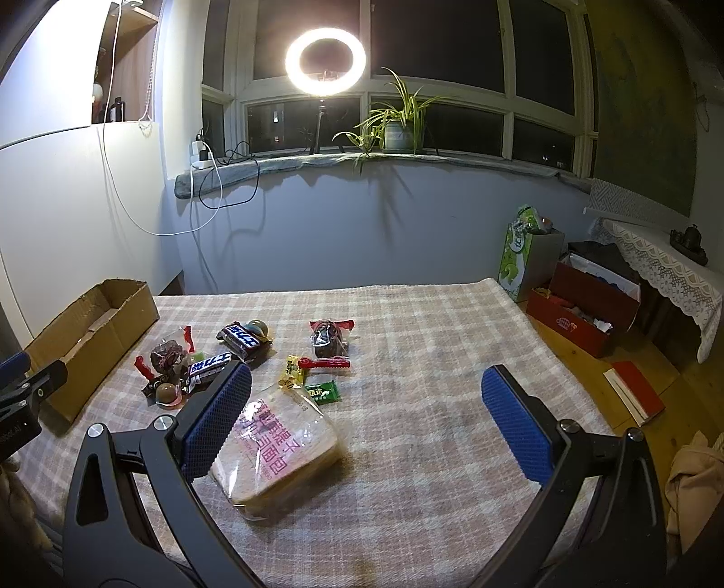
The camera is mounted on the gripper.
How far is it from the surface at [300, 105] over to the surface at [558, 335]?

~156.2 cm

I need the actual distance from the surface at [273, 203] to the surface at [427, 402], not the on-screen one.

~70.6 cm

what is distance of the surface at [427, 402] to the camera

~25.2 cm

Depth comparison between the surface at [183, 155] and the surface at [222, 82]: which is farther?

the surface at [222, 82]

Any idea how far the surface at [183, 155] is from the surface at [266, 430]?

~98.3 cm

